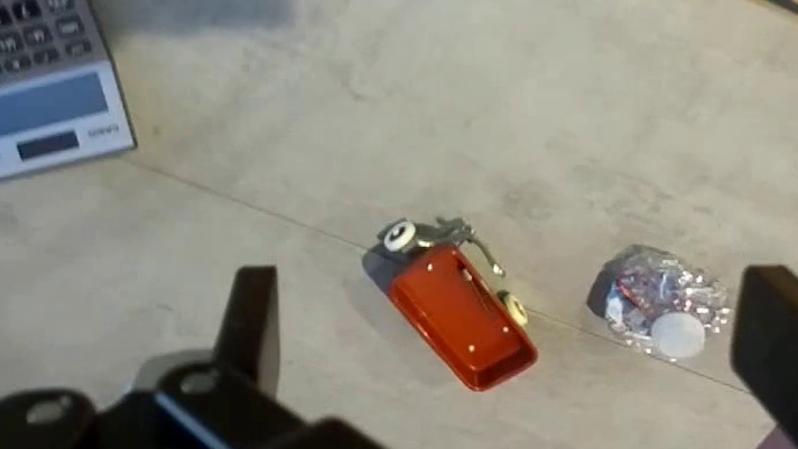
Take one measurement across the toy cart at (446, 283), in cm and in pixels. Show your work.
Real size ≈ 11.9 cm
Opposite edges: (400, 220), (513, 374)
Size in the image = √((513 - 400)² + (374 - 220)²) = 191 px
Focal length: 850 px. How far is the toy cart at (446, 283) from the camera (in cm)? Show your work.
Depth = focal length · real size / size in the image = 850 · 11.9 / 191 = 53.0 cm
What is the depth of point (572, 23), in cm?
45.8
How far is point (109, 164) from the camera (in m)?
0.507
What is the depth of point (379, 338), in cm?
55.9
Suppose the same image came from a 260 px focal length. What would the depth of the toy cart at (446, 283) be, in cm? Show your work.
Depth = focal length · real size / size in the image = 260 · 11.9 / 191 = 16.2 cm
